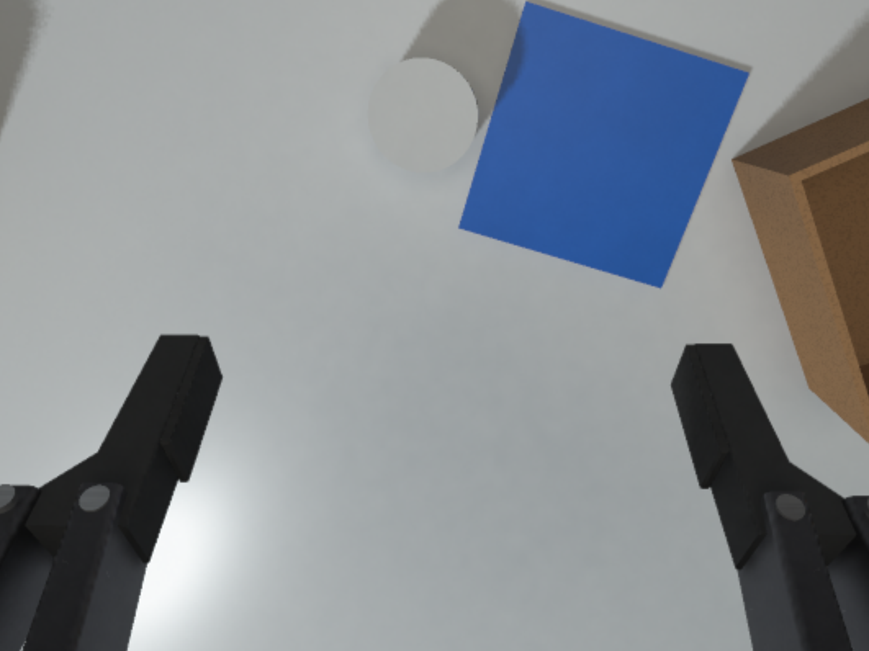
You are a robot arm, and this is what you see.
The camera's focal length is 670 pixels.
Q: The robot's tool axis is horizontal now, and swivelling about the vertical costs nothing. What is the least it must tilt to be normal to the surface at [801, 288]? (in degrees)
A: 0 deg
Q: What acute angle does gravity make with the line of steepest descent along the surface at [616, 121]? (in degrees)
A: 90 deg
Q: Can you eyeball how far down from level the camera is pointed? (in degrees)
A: 70 deg
